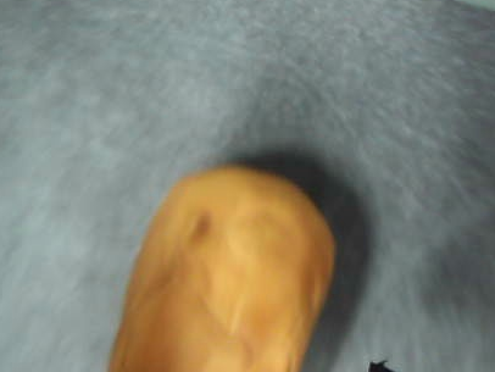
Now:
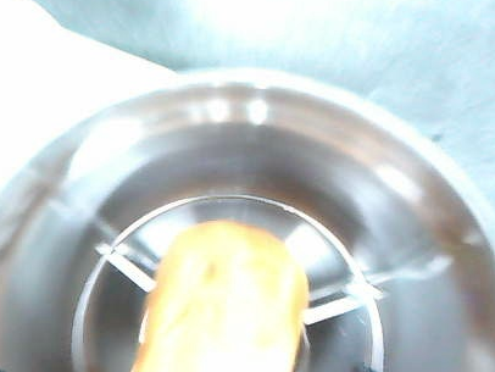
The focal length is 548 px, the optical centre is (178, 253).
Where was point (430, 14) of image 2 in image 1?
out of view
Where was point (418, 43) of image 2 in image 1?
out of view
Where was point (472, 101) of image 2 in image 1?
out of view
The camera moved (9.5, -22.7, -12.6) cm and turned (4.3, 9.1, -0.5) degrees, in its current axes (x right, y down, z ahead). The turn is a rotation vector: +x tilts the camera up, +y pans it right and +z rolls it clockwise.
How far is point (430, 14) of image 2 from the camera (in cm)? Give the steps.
In image 1: out of view, so can't triangulate
Depth ≈ 27.1 cm
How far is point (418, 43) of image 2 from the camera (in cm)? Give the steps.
In image 1: out of view, so can't triangulate
Depth ≈ 27.0 cm
